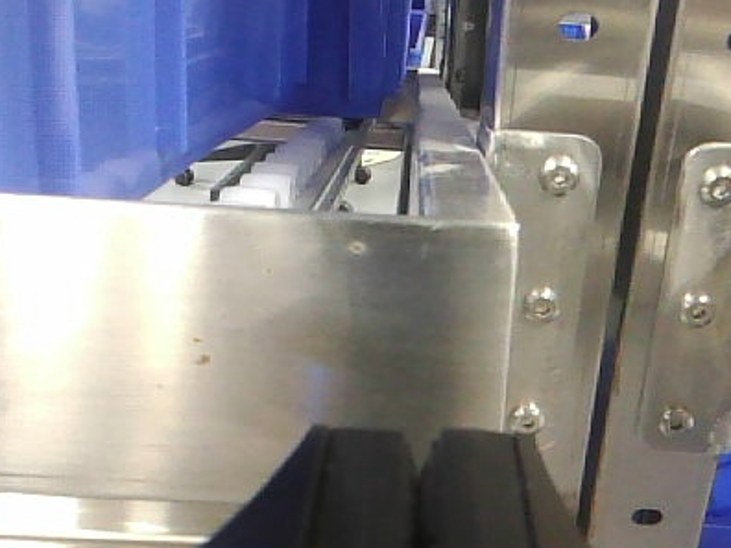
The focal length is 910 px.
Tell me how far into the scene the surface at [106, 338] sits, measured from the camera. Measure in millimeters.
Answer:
Approx. 201 mm.
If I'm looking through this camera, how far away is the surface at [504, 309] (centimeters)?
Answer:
Approx. 20.1 cm.
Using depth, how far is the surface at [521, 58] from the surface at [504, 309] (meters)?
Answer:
Approx. 0.124 m.
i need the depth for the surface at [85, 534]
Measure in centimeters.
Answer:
Approx. 21.5 cm.
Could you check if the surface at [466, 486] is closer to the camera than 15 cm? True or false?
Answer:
True.
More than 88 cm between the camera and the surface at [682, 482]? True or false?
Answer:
False.
